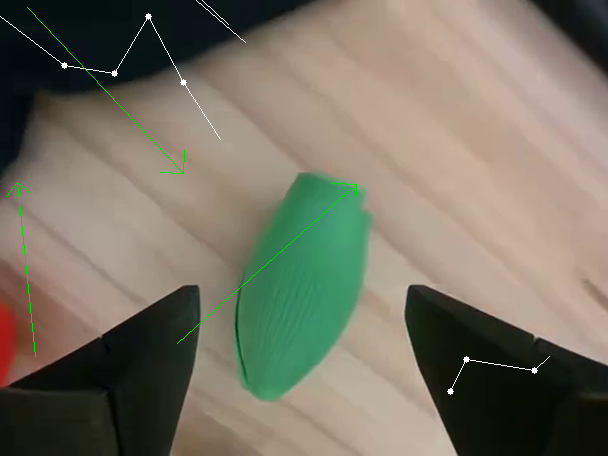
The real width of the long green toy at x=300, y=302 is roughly 4.4 centimetres.
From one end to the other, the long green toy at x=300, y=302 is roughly 8.4 centimetres.
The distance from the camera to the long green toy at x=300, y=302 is 14.3 centimetres.
